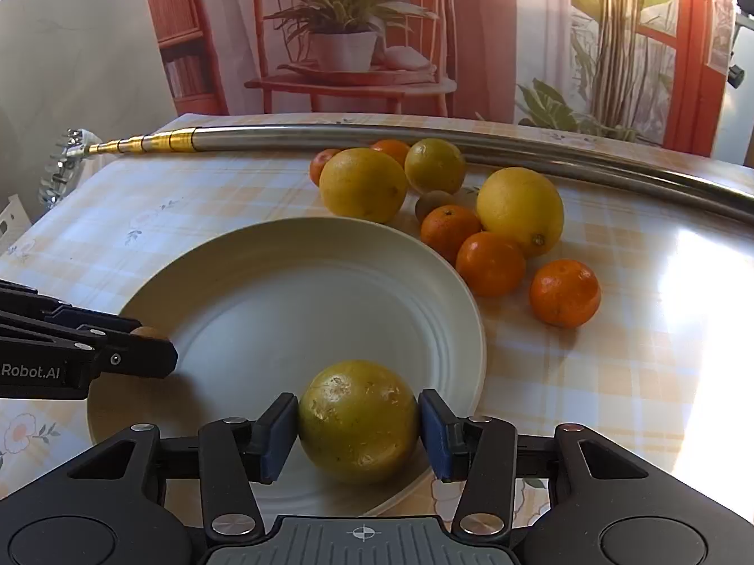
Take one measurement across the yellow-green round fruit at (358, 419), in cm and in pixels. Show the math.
True size ≈ 4.1 cm
Opposite edges: (358, 360), (358, 484)
Size in the image = 484 − 360 = 124 px
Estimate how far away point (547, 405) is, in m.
0.182
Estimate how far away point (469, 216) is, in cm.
25.0
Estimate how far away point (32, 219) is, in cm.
110.1
